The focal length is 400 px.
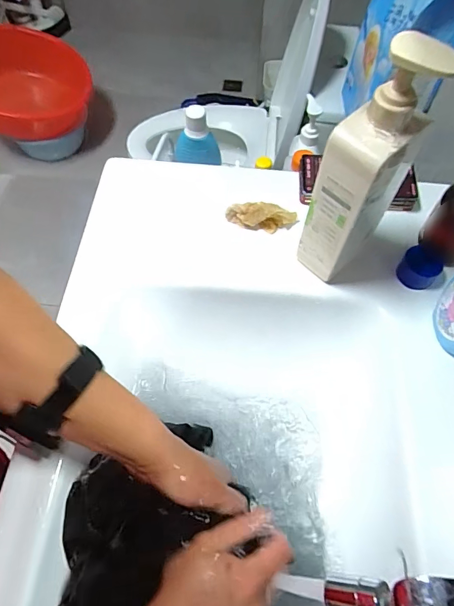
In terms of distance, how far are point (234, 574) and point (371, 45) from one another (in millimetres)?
836

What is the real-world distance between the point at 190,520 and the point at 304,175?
452 millimetres

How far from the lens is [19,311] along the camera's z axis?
0.29m

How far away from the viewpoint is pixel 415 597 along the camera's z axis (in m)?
0.24

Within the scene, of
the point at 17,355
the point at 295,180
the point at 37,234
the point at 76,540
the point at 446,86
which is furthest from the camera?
the point at 37,234

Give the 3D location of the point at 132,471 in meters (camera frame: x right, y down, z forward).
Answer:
(-0.086, 0.154, 0.370)

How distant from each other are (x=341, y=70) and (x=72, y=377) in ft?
3.20

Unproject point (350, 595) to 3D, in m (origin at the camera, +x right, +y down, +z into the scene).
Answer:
(0.087, 0.205, 0.281)

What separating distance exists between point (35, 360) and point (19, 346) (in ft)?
0.05

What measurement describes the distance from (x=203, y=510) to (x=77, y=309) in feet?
0.93

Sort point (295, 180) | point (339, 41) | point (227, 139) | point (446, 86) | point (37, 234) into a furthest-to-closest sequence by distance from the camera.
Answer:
point (37, 234) → point (227, 139) → point (339, 41) → point (446, 86) → point (295, 180)

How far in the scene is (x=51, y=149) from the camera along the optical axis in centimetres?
163.2

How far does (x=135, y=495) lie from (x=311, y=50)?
1099mm

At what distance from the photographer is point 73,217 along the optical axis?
5.564ft

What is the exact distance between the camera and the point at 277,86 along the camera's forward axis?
4.109 feet

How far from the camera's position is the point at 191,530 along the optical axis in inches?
13.78

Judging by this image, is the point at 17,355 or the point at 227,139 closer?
the point at 17,355

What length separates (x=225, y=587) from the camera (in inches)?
12.37

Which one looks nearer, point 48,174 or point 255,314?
point 255,314

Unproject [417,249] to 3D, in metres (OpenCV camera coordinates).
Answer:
(0.237, -0.067, 0.499)

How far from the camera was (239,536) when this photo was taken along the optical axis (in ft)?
1.12

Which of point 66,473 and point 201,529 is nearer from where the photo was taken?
point 201,529

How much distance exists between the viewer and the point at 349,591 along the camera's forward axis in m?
0.28
